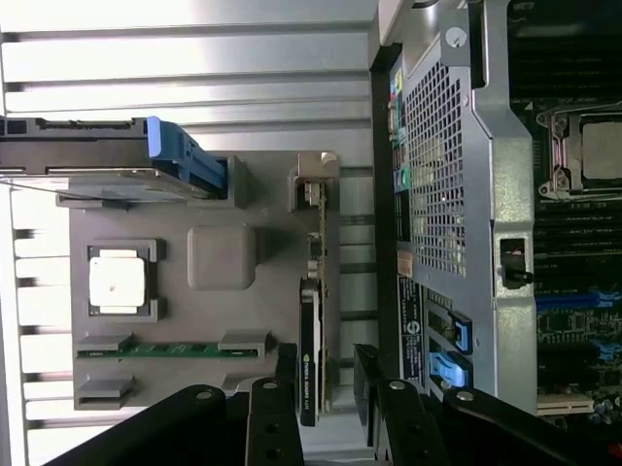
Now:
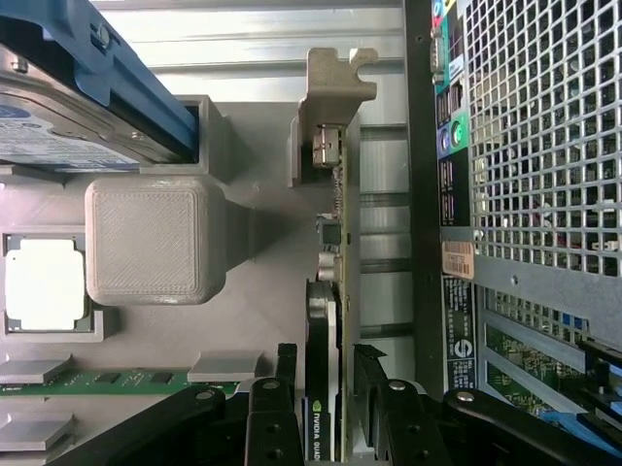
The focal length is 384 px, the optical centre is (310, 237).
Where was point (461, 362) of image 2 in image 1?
[411, 337]
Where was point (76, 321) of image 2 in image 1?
[138, 308]
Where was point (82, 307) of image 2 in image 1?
[142, 297]
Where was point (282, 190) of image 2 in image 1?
[284, 214]
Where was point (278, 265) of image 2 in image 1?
[281, 268]
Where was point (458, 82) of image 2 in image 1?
[403, 143]
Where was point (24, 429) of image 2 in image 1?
[100, 384]
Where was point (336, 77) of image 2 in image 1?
[314, 167]
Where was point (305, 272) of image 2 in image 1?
[299, 272]
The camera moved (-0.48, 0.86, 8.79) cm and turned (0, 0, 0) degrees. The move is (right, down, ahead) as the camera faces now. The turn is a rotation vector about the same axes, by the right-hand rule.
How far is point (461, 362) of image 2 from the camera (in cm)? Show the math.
Match in image 1: (411, 337)
Lens distortion: small
With the camera's turn undone = (411, 337) rotated by (0, 0, 0) degrees = (411, 337)
Parallax in x = 411 - 461 = -50 px
Pixels from centre = 411 - 310 = 101 px
Depth = (focal length × move right - pixels from centre × move ahead) / parallax = (384 × (-0.48) - 101 × 8.79) / (-50) = (-184.32 - 887.79) / (-50) = -1072.11 / (-50) = 21.4 cm
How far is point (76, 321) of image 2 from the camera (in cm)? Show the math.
Match in image 1: (138, 308)
Lens distortion: small
With the camera's turn undone = (138, 308) rotated by (0, 0, 0) degrees = (138, 308)
Parallax in x = 138 - 76 = 62 px
Pixels from centre = 138 - 310 = -172 px
Depth = (focal length × move right - pixels from centre × move ahead) / parallax = (384 × (-0.48) - (-172) × 8.79) / 62 = (-184.32 - (-1511.88)) / 62 = 1327.56 / 62 = 21.4 cm
